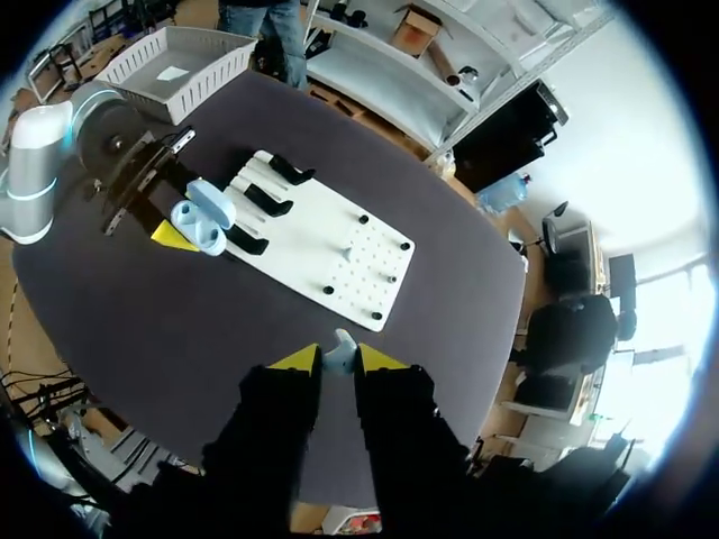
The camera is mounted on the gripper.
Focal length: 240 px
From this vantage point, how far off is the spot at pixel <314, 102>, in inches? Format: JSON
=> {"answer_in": 15.3}
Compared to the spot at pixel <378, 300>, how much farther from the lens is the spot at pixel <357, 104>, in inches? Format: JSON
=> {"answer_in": 39.9}
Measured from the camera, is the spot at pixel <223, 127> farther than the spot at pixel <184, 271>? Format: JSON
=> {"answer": true}
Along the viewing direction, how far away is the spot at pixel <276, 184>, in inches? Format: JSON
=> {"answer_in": 12.7}
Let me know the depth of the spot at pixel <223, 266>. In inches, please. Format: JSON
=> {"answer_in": 11.3}
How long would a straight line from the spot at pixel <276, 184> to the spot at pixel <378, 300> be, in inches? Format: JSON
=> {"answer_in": 8.9}
